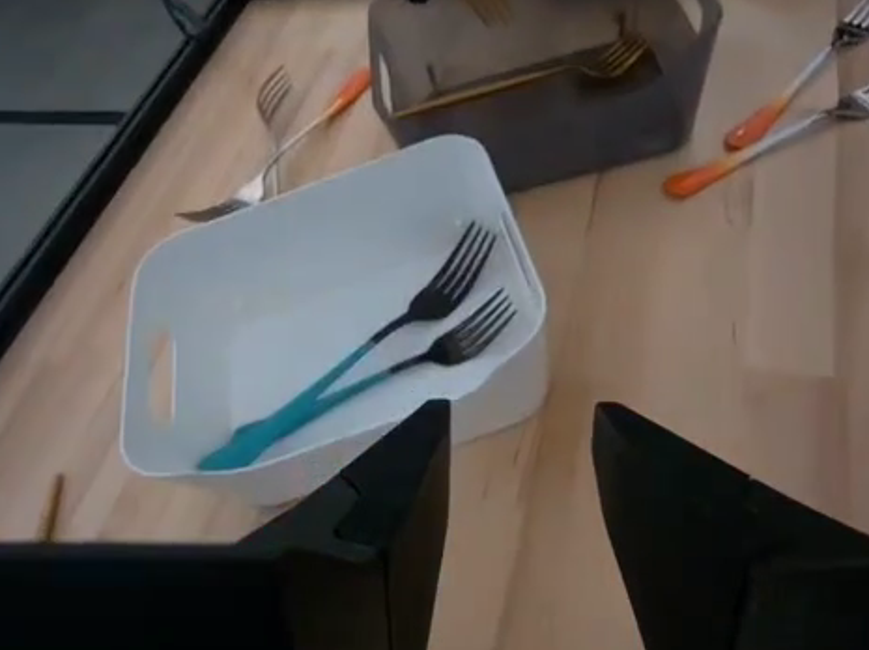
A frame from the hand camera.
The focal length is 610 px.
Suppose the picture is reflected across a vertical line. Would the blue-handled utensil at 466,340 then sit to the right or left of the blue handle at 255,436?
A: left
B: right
A: left
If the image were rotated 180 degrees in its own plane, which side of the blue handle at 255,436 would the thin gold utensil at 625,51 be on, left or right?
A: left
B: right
A: left
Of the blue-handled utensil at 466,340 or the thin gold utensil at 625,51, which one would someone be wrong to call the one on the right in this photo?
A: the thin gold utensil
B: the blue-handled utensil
B: the blue-handled utensil
